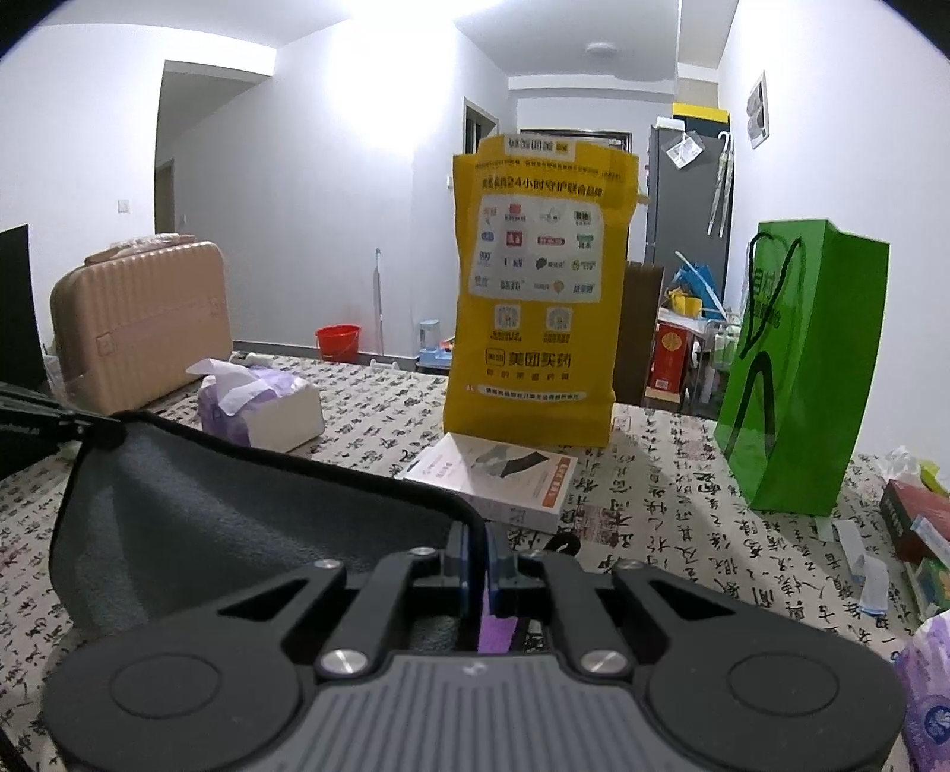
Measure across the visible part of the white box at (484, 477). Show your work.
True size ≈ 13.4 cm
Opposite edges: (413, 462), (566, 495)
Apparent size = √((566 − 413)² + (495 − 462)²) = 157 px
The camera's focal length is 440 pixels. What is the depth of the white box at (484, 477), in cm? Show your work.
Depth = focal length × true size ÷ apparent size = 440 × 13.4 ÷ 157 = 37.6 cm
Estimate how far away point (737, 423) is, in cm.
42.1
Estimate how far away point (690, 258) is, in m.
2.466
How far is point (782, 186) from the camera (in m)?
1.222
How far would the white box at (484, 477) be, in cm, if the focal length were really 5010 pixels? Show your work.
Depth = focal length × true size ÷ apparent size = 5010 × 13.4 ÷ 157 = 427.6 cm
